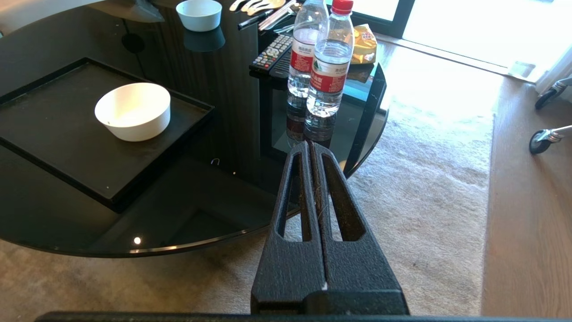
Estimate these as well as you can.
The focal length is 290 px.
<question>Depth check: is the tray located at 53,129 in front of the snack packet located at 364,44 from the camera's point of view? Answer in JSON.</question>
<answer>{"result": true}</answer>
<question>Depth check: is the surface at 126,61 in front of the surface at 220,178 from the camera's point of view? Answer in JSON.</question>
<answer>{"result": false}</answer>
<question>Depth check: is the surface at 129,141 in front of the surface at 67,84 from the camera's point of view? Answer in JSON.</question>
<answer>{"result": true}</answer>
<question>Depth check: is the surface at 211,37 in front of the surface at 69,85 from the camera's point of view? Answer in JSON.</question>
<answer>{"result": false}</answer>
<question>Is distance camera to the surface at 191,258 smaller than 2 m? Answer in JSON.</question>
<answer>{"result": true}</answer>
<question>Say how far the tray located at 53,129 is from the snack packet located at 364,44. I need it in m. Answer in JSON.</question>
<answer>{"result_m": 0.649}</answer>
